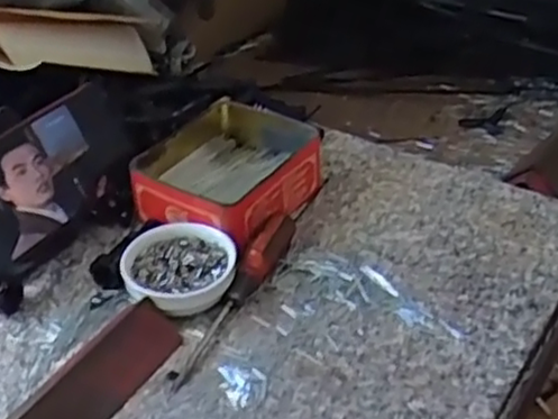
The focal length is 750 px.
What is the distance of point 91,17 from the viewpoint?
0.687 metres

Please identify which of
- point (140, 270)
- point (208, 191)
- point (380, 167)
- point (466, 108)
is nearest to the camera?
point (140, 270)

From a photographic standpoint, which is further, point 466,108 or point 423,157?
point 466,108

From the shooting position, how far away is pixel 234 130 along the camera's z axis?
63.5 centimetres

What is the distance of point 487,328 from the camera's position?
47.5cm

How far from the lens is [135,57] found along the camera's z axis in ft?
2.484

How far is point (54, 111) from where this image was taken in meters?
0.532

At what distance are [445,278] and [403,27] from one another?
39.5cm

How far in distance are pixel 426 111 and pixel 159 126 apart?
0.285 metres

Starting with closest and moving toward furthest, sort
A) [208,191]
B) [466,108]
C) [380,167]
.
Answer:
[208,191]
[380,167]
[466,108]

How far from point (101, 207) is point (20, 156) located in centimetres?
8.7

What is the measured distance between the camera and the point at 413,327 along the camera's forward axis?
476mm

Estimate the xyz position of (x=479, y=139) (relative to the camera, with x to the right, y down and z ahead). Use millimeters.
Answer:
(185, -64, 705)

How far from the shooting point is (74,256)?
1.774 ft

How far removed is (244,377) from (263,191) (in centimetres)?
13.6

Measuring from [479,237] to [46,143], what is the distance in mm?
316

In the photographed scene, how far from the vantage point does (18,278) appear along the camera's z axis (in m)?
0.504

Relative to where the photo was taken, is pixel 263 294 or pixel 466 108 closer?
pixel 263 294

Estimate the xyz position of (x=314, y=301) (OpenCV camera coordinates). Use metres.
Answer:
(0.023, 0.059, 0.495)

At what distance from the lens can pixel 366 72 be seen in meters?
0.807

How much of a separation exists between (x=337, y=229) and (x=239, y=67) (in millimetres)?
360

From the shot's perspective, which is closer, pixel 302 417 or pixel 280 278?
pixel 302 417

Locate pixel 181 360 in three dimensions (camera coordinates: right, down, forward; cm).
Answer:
(-5.9, 9.0, 45.5)
